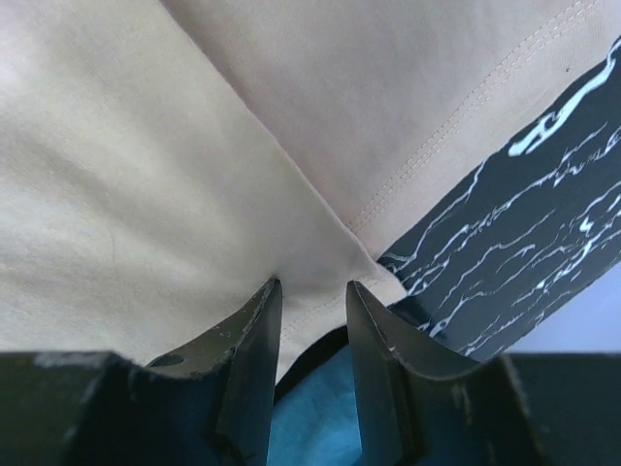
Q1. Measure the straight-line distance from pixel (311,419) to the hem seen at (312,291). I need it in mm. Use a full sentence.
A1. The distance of pixel (311,419) from the hem seen at (312,291) is about 57 mm.

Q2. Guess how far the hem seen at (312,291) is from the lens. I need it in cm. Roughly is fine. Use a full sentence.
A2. The distance from the camera to the hem seen at (312,291) is 16 cm.

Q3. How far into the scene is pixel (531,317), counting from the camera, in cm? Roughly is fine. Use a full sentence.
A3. Measured from the camera, pixel (531,317) is 29 cm away.

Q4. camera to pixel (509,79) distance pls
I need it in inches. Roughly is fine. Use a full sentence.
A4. The distance from the camera to pixel (509,79) is 5 in.

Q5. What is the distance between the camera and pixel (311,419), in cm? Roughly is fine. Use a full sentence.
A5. In this image, the depth of pixel (311,419) is roughly 17 cm.

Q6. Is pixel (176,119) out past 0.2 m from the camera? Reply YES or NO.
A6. NO

